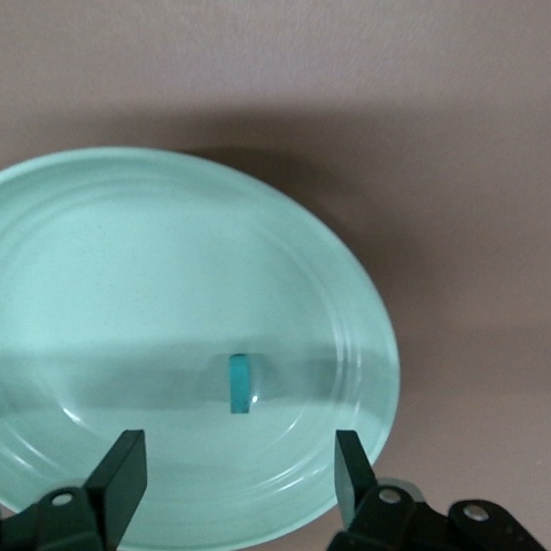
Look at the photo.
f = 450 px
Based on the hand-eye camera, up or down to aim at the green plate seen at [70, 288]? up
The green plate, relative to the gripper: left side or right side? left
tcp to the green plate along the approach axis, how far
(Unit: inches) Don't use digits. one inch
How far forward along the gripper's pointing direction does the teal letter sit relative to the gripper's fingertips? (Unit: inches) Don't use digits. one inch
